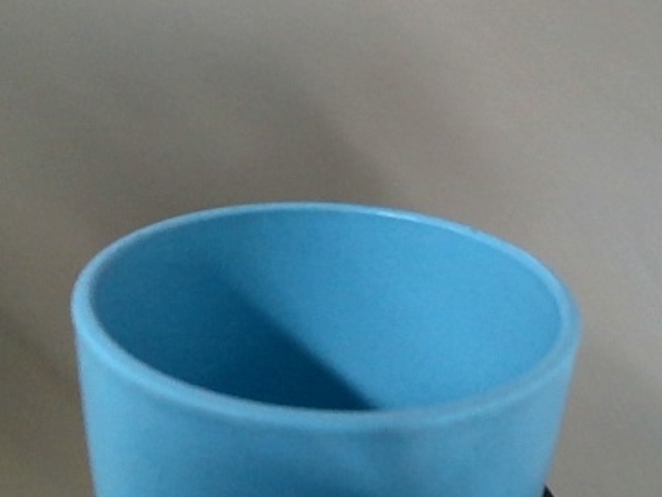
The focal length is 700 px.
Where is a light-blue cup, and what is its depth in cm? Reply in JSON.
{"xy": [324, 385], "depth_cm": 15.5}
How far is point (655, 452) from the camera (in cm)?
25.5
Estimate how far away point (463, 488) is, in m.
0.092
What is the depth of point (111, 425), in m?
0.095
